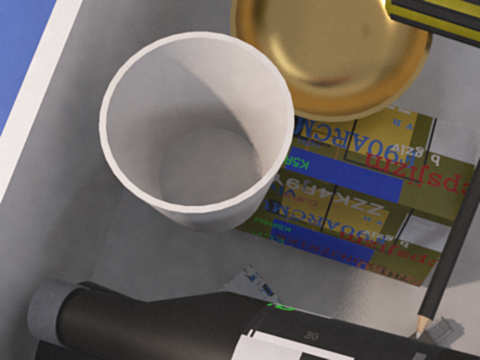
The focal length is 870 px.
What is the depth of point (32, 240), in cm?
43.3
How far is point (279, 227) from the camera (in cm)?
55.2
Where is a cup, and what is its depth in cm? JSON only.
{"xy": [198, 128], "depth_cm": 48.9}
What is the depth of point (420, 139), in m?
0.501
